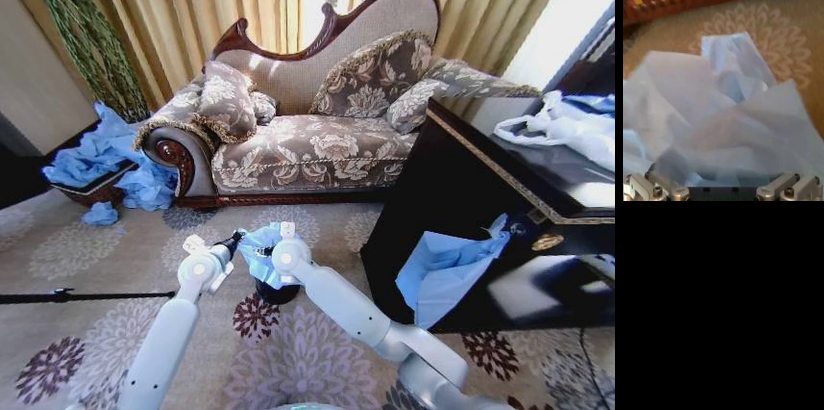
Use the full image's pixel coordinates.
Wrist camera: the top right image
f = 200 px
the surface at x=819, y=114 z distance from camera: 57.6 cm.
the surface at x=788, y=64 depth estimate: 65.4 cm.
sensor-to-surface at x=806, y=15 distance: 71.4 cm.
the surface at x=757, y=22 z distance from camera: 74.3 cm.
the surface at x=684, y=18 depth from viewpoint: 82.5 cm.
